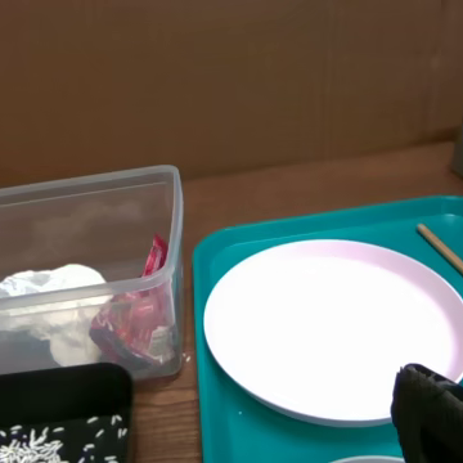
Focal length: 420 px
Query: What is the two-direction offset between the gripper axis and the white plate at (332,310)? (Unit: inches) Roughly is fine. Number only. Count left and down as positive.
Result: [-4, 5]
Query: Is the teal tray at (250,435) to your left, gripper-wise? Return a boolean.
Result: false
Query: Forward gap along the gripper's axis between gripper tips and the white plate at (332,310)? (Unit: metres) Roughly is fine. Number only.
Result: 0.20
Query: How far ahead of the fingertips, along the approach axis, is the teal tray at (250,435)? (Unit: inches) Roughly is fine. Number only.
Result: 4
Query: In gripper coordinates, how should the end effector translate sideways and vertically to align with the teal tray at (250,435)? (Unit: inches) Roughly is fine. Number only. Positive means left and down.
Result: [-1, 6]
